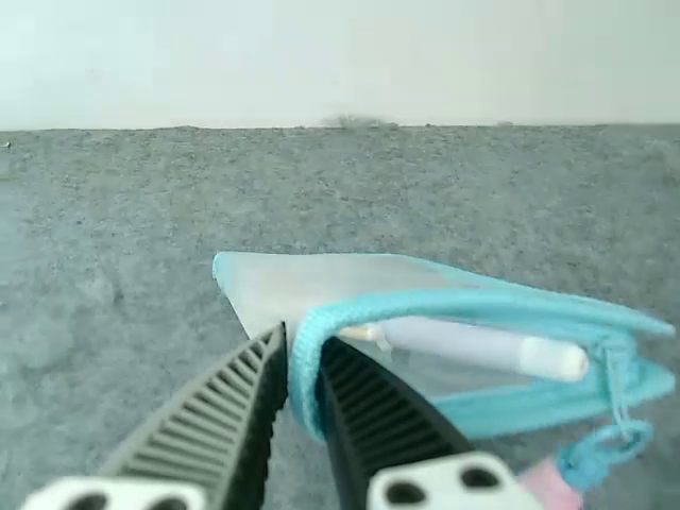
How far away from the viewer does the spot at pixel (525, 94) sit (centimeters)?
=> about 40.3 centimeters
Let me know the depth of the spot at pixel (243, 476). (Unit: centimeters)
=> about 8.3 centimeters
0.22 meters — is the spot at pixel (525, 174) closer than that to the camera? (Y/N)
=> N
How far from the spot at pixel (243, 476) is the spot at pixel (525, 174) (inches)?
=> about 13.1 inches
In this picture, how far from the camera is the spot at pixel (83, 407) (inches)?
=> about 10.1 inches
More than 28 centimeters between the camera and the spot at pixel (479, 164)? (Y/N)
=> Y
